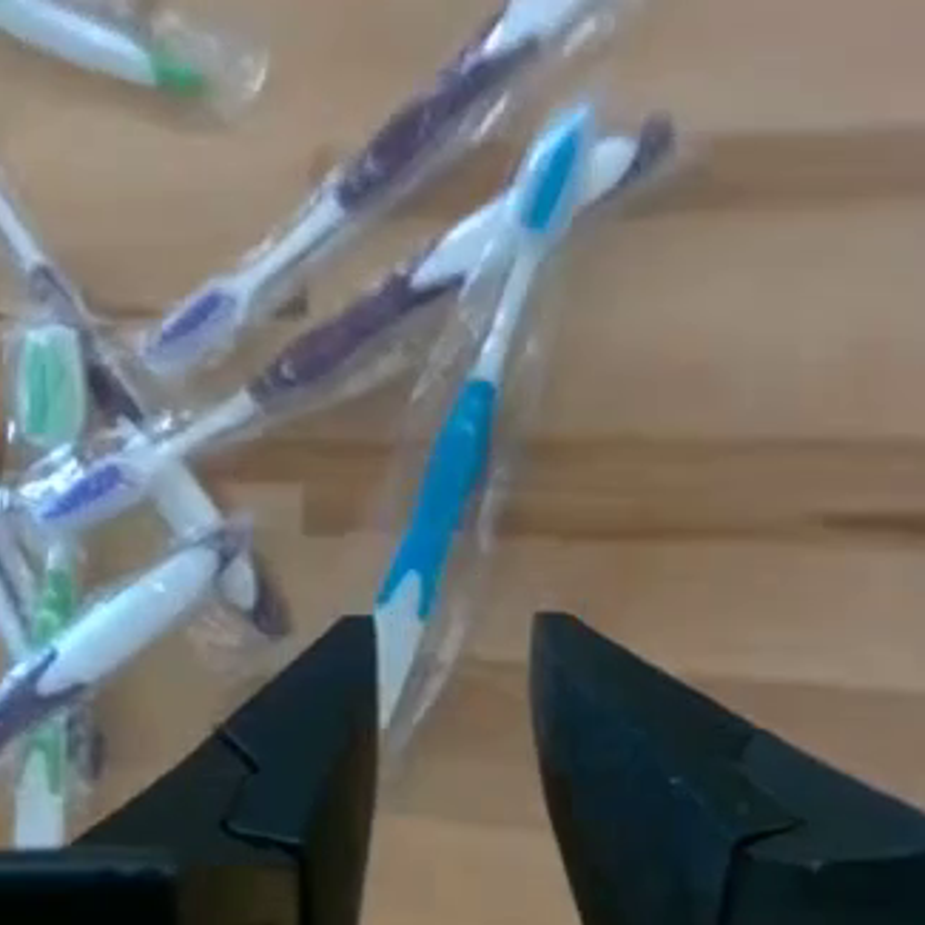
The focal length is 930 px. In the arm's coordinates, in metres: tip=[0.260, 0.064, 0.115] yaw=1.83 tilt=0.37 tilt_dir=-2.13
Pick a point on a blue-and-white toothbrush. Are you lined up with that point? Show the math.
Blue-and-white toothbrush: pixel (545, 194)
Spot straight below the gripper: (558, 534)
Gap right in the picture ≈ -0.003 m
Gap up in the picture ≈ 0.081 m
Picture right, in the arm's axes = (cos(yaw), sin(yaw)) = (cos(1.83), sin(1.83)) = (-0.256, 0.967)
Picture up, in the arm's axes = (-sin(yaw), cos(yaw)) = (-0.967, -0.256)
Move = gap right × picture right + gap up × picture up = -0.003 × (-0.256, 0.967) + 0.081 × (-0.967, -0.256) = (-0.078, -0.024) m
Goal = tip + move = (0.260, 0.064) + (-0.078, -0.024) = (0.182, 0.040) m
Length of the move = √((-0.078)² + (-0.024)²) = 0.082 m
Lined up (within 0.02 m)? 0.082 ≥ 0.02, so no
